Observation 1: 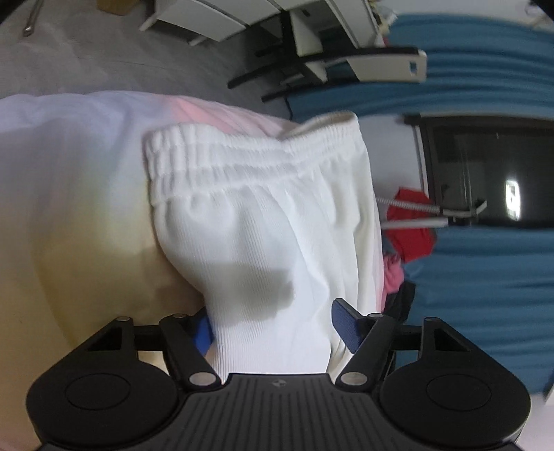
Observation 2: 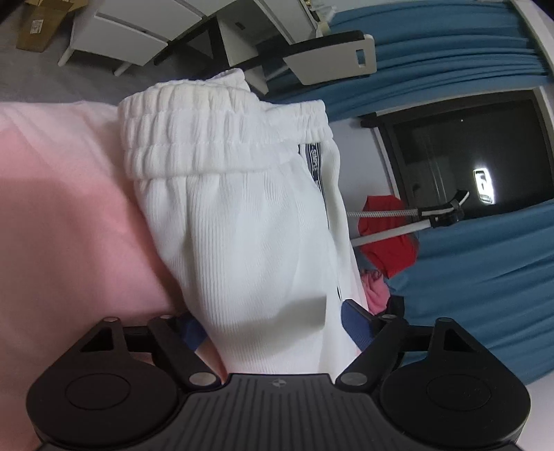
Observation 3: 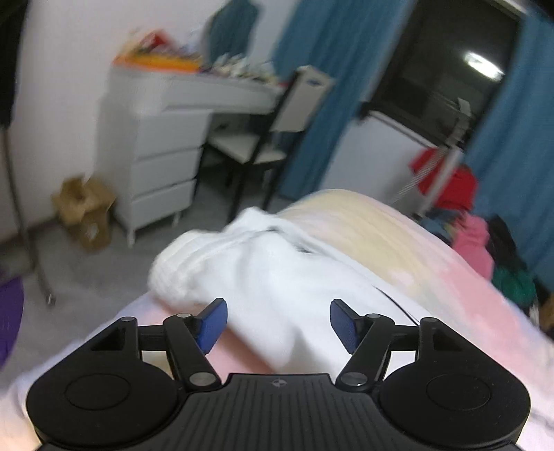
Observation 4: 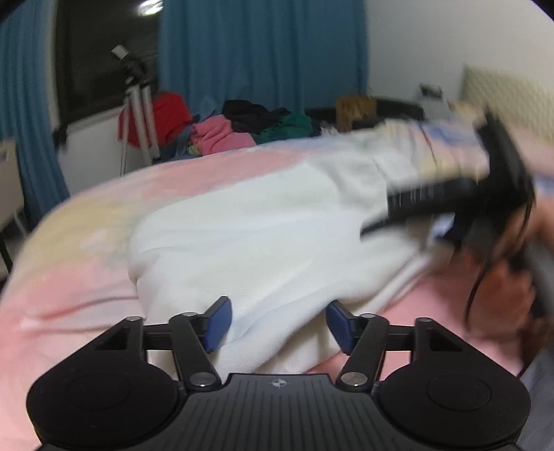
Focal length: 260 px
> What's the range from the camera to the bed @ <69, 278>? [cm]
32
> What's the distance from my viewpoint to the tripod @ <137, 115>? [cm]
97
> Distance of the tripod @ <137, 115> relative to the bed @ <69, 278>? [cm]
98
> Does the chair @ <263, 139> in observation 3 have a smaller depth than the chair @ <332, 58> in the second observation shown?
no
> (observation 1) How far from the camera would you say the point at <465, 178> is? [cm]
155
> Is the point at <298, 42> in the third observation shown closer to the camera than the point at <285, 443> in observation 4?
no
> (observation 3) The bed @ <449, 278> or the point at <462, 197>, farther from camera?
point at <462, 197>
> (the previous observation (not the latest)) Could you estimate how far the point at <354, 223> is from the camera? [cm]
59
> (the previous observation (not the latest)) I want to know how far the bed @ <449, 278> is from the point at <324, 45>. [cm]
181
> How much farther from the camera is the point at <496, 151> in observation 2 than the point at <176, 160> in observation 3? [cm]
27
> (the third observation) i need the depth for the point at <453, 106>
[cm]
138
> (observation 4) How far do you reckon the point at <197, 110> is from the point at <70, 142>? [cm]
96
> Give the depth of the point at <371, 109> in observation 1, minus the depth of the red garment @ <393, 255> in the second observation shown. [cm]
26
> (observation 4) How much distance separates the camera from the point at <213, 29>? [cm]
127
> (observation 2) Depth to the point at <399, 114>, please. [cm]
154
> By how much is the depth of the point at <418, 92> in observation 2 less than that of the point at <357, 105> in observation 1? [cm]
32
